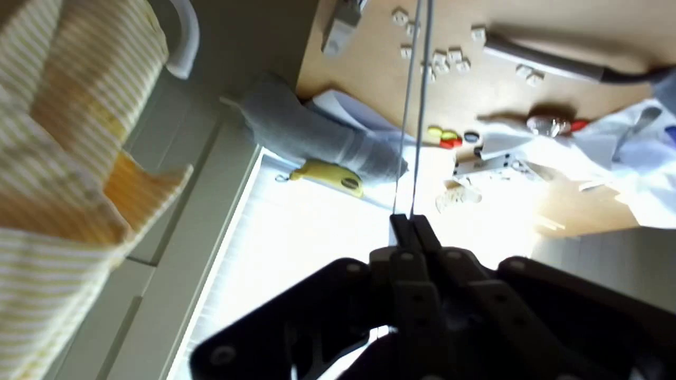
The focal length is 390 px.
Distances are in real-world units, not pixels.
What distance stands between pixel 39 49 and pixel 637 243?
5.111ft

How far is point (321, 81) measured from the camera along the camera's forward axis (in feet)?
2.494

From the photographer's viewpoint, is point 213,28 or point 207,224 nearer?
point 207,224

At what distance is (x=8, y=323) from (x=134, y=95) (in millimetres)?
183

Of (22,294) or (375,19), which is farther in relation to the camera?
(375,19)

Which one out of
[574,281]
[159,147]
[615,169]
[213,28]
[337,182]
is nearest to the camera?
[574,281]

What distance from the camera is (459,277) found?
0.374 ft

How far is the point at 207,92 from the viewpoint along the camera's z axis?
107.5cm

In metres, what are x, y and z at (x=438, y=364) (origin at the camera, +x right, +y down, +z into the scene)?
(0.019, 0.033, 0.073)

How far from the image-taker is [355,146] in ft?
2.850

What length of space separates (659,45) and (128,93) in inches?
22.83

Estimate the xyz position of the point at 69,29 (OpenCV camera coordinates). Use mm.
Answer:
(-209, -126, 299)

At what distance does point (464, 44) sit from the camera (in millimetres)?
553

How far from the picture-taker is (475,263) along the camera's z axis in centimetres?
12.5

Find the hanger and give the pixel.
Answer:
[422, 97]

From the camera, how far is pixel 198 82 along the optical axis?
42.40 inches

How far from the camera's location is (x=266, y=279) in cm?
102.8

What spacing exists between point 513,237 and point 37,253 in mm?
1272
